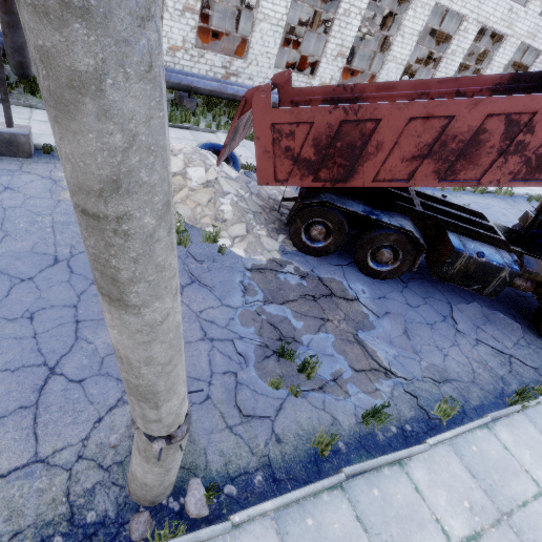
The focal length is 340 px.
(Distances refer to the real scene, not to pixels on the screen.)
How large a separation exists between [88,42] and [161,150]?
0.38 metres

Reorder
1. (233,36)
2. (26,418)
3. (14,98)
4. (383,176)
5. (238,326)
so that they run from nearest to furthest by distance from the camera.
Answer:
(26,418)
(238,326)
(383,176)
(14,98)
(233,36)

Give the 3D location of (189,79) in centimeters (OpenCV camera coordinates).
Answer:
(-332, -773, 1333)

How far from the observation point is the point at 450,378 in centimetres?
617

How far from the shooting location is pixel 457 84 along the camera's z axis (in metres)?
8.05

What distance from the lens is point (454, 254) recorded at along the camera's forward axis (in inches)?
280

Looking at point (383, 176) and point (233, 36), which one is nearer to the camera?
point (383, 176)

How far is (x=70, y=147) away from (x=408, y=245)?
7.29 meters

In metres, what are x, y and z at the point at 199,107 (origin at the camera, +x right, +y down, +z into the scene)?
(-3.31, -7.43, 15.07)

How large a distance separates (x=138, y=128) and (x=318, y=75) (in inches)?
873

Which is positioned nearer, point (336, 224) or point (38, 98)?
point (336, 224)

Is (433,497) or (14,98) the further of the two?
(14,98)

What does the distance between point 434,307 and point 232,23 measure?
113 ft

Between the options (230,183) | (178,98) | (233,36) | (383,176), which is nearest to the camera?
(383,176)

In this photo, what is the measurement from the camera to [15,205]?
6267mm

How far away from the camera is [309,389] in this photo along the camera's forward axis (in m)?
5.07

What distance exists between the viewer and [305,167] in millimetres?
6633

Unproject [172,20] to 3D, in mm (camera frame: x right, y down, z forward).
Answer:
(-4601, -11638, 15304)

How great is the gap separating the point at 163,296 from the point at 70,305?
4.23 m

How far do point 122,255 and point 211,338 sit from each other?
414 centimetres

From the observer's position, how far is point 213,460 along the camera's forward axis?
155 inches

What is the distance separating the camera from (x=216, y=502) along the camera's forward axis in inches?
142

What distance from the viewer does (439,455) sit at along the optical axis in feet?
16.3
